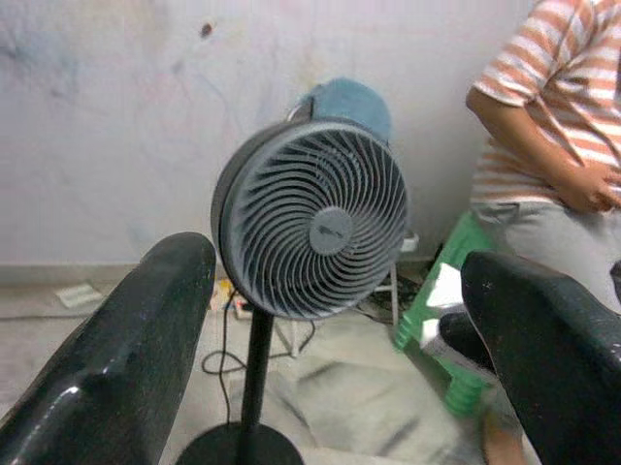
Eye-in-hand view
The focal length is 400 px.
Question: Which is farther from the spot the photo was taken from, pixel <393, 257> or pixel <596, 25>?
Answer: Pixel <596, 25>

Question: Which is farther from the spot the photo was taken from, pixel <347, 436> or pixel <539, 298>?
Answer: Pixel <347, 436>

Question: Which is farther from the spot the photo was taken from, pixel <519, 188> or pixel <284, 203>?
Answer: Pixel <519, 188>

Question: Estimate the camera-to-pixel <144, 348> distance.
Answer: Roughly 6.0 centimeters

